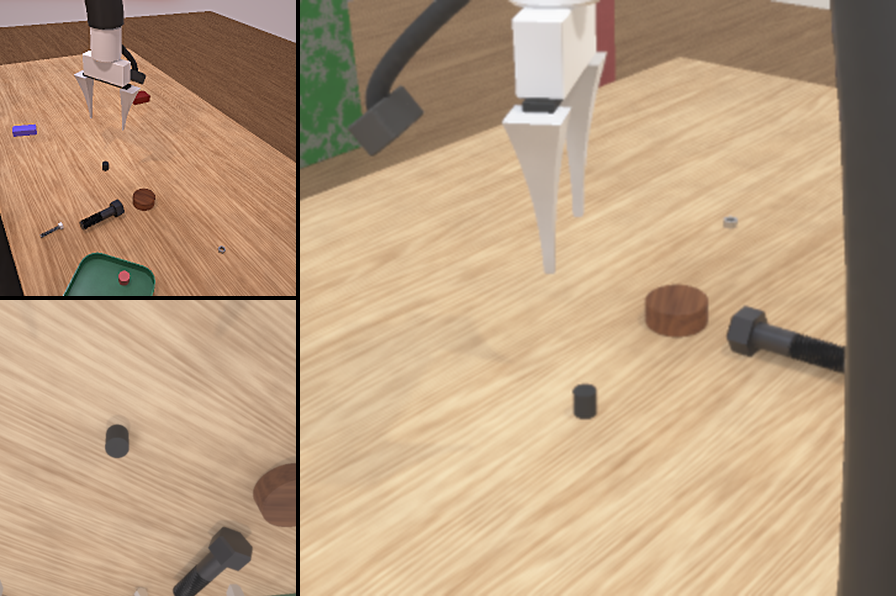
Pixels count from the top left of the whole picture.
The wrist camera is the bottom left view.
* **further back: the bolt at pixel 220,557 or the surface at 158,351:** the bolt at pixel 220,557
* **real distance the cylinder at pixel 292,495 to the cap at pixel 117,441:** 13.5 cm
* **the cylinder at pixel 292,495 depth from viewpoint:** 23.6 cm
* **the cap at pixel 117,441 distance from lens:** 20.3 cm
